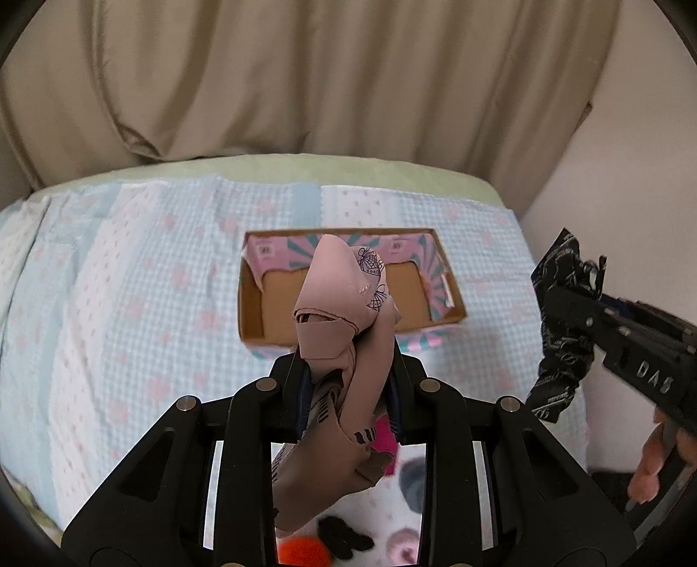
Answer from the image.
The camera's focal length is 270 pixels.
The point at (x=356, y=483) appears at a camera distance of 8.0 cm.
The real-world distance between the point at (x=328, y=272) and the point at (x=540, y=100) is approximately 83.5 cm.
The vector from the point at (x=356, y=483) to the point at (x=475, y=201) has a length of 82.3 cm.
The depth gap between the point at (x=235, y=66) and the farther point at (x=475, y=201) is 31.0 cm.
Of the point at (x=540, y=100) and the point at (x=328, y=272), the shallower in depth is the point at (x=328, y=272).
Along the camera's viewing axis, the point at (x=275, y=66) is 45.8 cm out.
